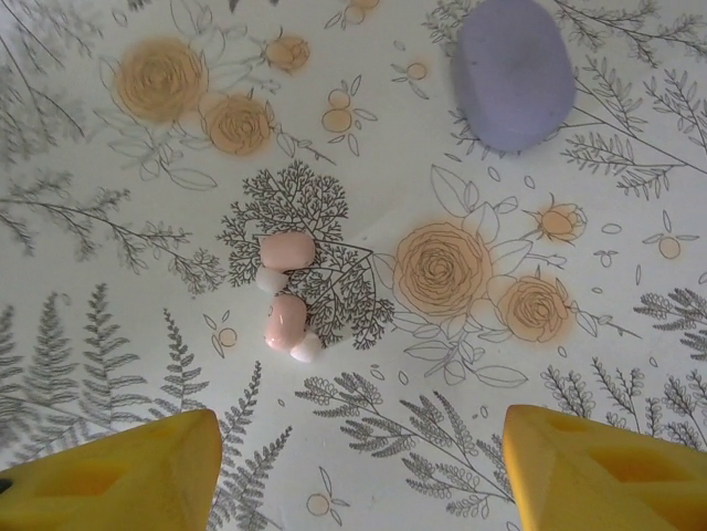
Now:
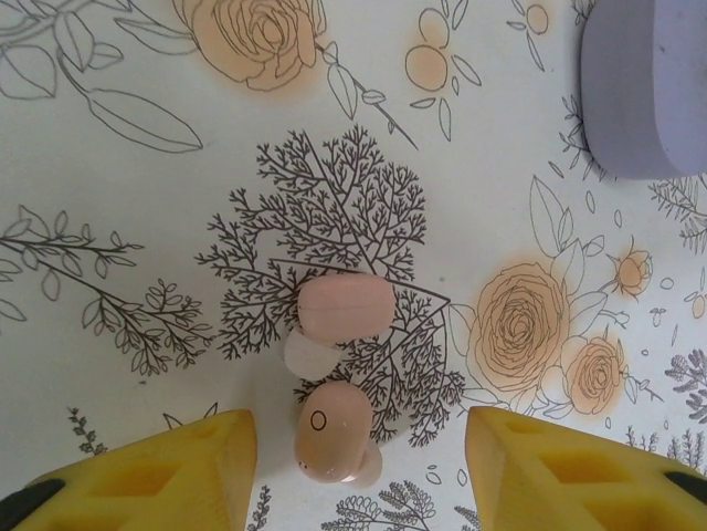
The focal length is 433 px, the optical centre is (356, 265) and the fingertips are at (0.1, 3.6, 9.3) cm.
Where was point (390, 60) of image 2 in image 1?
[312, 122]
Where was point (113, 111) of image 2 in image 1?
[179, 177]
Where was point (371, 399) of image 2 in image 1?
[321, 314]
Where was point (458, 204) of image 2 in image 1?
[371, 191]
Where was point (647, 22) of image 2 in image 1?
[463, 51]
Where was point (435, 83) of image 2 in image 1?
[344, 127]
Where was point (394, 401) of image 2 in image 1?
[338, 316]
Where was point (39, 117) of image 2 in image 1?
[153, 185]
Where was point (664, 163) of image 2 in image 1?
[507, 132]
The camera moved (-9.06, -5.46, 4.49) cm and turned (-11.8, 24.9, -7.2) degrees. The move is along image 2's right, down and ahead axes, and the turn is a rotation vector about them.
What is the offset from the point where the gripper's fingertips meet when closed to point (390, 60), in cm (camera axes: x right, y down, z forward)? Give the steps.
Same point in image 1: (312, 122)
Lens distortion: small
Corrected for the turn = (312, 122) rotated by (11.8, -24.9, 7.2) degrees = (113, -39)
Shift in x = 113 - 390 = -277 px
Pixels from centre = 113 - 356 = -243 px
Depth = (focal length * move right - pixels from centre * move ahead) / shift = (433 * (-9.06) - (-243) * 4.49) / (-277) = (-3922.98 - (-1091.07)) / (-277) = -2831.91 / (-277) = 10.2 cm
Right of the camera = (x - centre x) * depth / focal length = (390 - 356) * 10.2 / 433 = 0.8 cm
Down from the camera = (y - centre y) * depth / focal length = (60 - 265) * 10.2 / 433 = -4.8 cm
Offset = (right, down, depth) - fingertips = (0.8, -4.8, 10.2) - (0.1, 3.6, 9.3) = (0.7, -8.4, 0.9) cm
Would the fingertips close on that exact spot? no
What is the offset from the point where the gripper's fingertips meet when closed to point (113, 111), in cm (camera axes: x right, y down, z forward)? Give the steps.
Same point in image 1: (179, 177)
Lens distortion: small
Corrected for the turn = (179, 177) rotated by (11.8, -24.9, 7.2) degrees = (-117, -25)
Shift in x = -117 - 113 = -230 px
Pixels from centre = -117 - 356 = -473 px
Depth = (focal length * move right - pixels from centre * move ahead) / shift = (433 * (-9.06) - (-473) * 4.49) / (-230) = (-3922.98 - (-2123.77)) / (-230) = -1799.21 / (-230) = 7.8 cm
Right of the camera = (x - centre x) * depth / focal length = (113 - 356) * 7.8 / 433 = -4.4 cm
Down from the camera = (y - centre y) * depth / focal length = (111 - 265) * 7.8 / 433 = -2.8 cm
Offset = (right, down, depth) - fingertips = (-4.4, -2.8, 7.8) - (0.1, 3.6, 9.3) = (-4.5, -6.4, -1.5) cm
Would the fingertips close on that exact spot? no
